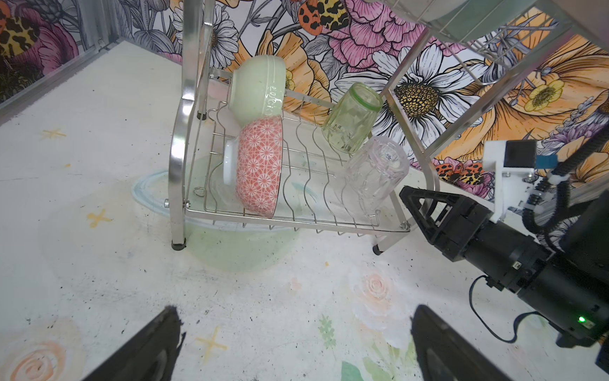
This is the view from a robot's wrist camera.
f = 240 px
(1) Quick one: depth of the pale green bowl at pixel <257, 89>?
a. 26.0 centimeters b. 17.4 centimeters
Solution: a.
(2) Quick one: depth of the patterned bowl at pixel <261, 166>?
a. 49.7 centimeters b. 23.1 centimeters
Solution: b.
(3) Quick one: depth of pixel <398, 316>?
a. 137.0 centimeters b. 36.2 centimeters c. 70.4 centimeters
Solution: b.
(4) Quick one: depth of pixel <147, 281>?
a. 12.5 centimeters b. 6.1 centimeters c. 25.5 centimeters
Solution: c.
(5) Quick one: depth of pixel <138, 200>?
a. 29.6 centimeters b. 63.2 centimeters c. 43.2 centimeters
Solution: a.
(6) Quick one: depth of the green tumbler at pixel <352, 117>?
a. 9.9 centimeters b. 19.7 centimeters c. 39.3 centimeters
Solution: c.
